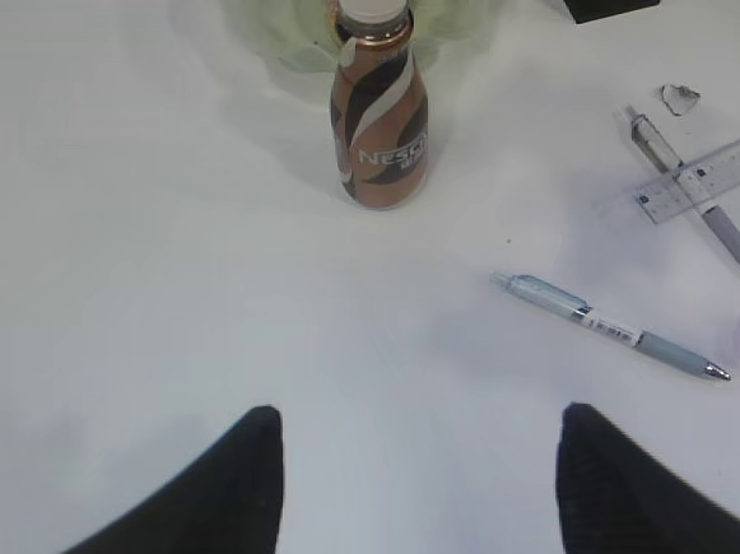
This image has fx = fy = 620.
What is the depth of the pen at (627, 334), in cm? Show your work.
Actual size ≈ 14.6 cm
Edges: (497, 274), (728, 380)
Size in pixels = √((728 - 497)² + (380 - 274)²) = 254 px
Distance = focal length · actual size / size in pixels = 620 · 14.6 / 254 = 35.6 cm
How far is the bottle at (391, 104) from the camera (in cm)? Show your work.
Actual size ≈ 5.3 cm
Edges: (330, 104), (427, 104)
Size in pixels = 427 - 330 = 97 px
Distance = focal length · actual size / size in pixels = 620 · 5.3 / 97 = 33.9 cm
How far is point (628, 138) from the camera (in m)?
0.438
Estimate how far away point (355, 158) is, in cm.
36.1
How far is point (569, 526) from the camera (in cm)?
11.1
